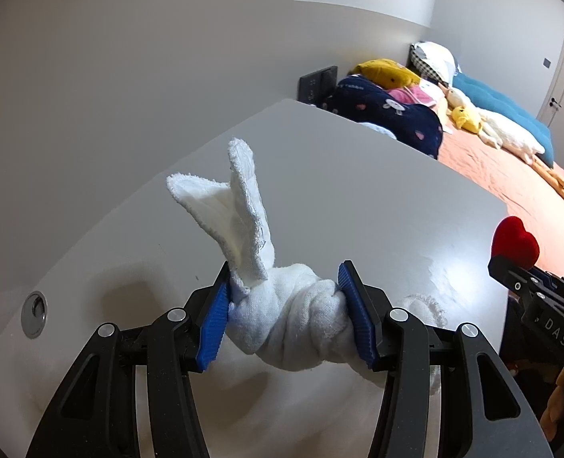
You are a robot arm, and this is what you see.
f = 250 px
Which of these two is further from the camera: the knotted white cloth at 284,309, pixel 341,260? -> Pixel 341,260 is further away.
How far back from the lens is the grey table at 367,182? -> I'd say 32.2 centimeters.
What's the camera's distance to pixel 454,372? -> Roughly 5.6 centimeters from the viewpoint.
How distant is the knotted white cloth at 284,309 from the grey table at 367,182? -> Looks like 27.0 centimeters.
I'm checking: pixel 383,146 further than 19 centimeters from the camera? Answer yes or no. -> yes
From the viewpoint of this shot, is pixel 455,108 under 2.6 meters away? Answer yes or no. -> yes
